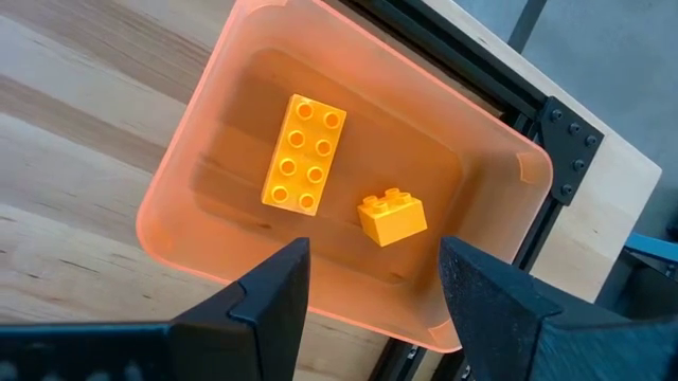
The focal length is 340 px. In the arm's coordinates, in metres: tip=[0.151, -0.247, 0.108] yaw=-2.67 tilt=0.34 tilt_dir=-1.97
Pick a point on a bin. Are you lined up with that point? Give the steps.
Bin: pixel (212, 126)
Where the gripper would land: (321, 199)
Offset right in the picture ≈ -0.061 m
Offset up in the picture ≈ 0.041 m
Picture right, in the arm's axes = (cos(yaw), sin(yaw)) = (cos(-2.67), sin(-2.67)) = (-0.891, -0.454)
Picture up, in the arm's axes = (-sin(yaw), cos(yaw)) = (0.454, -0.891)
Move = offset right × picture right + offset up × picture up = -0.061 × (-0.891, -0.454) + 0.041 × (0.454, -0.891) = (0.073, -0.009) m
Goal = tip + move = (0.151, -0.247) + (0.073, -0.009) = (0.224, -0.256) m
Length of the move = √(0.073² + (-0.009)²) = 0.074 m
Lined up (within 0.02 m)? 0.074 ≥ 0.02, so no
